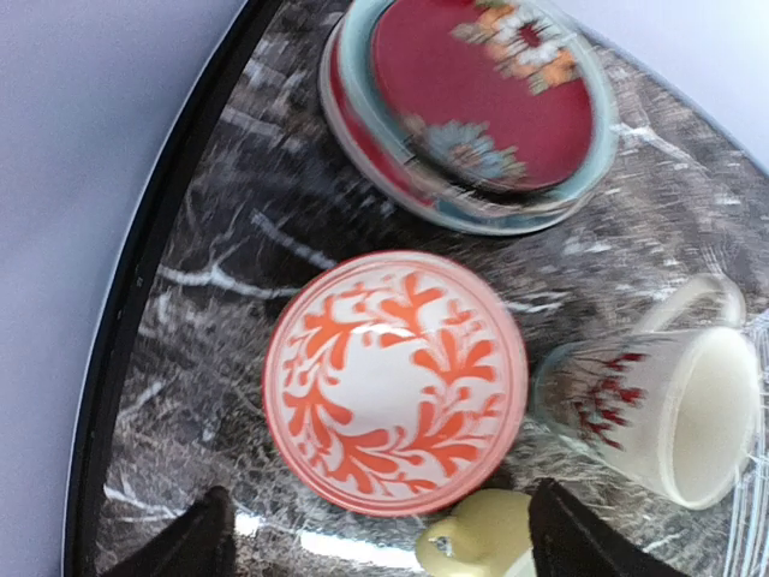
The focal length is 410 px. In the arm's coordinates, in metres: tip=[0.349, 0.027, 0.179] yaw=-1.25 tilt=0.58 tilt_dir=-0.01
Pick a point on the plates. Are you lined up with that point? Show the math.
Plates: pixel (481, 96)
Spot straight below the gripper: (346, 441)
Offset right in the picture ≈ 0.089 m
Offset up in the picture ≈ 0.190 m
Picture right, in the arm's axes = (cos(yaw), sin(yaw)) = (cos(-1.25), sin(-1.25)) = (0.315, -0.949)
Picture up, in the arm's axes = (-sin(yaw), cos(yaw)) = (0.949, 0.315)
Move = offset right × picture right + offset up × picture up = 0.089 × (0.315, -0.949) + 0.190 × (0.949, 0.315) = (0.208, -0.025) m
Target = tip + move = (0.349, 0.027) + (0.208, -0.025) = (0.557, 0.002) m
Length of the move = √(0.208² + (-0.025)²) = 0.209 m
Lined up (within 0.02 m)? 0.209 ≥ 0.02, so no
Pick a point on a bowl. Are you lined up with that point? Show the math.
Bowl: pixel (394, 379)
Spot straight below the gripper: (346, 441)
Offset right in the picture ≈ 0.020 m
Offset up in the picture ≈ 0.026 m
Picture right, in the arm's axes = (cos(yaw), sin(yaw)) = (cos(-1.25), sin(-1.25)) = (0.315, -0.949)
Picture up, in the arm's axes = (-sin(yaw), cos(yaw)) = (0.949, 0.315)
Move = offset right × picture right + offset up × picture up = 0.020 × (0.315, -0.949) + 0.026 × (0.949, 0.315) = (0.031, -0.011) m
Target = tip + move = (0.349, 0.027) + (0.031, -0.011) = (0.380, 0.016) m
Length of the move = √(0.031² + (-0.011)²) = 0.033 m
Lined up (within 0.02 m)? 0.033 ≥ 0.02, so no
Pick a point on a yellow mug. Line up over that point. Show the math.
Yellow mug: pixel (481, 541)
Spot straight below the gripper: (346, 441)
Offset right in the picture ≈ 0.072 m
Offset up in the picture ≈ -0.070 m
Picture right, in the arm's axes = (cos(yaw), sin(yaw)) = (cos(-1.25), sin(-1.25)) = (0.315, -0.949)
Picture up, in the arm's axes = (-sin(yaw), cos(yaw)) = (0.949, 0.315)
Move = offset right × picture right + offset up × picture up = 0.072 × (0.315, -0.949) + (-0.070) × (0.949, 0.315) = (-0.044, -0.090) m
Target = tip + move = (0.349, 0.027) + (-0.044, -0.090) = (0.305, -0.063) m
Length of the move = √((-0.044)² + (-0.090)²) = 0.100 m
Lined up to begin with (within 0.02 m)? 0.100 ≥ 0.02, so no
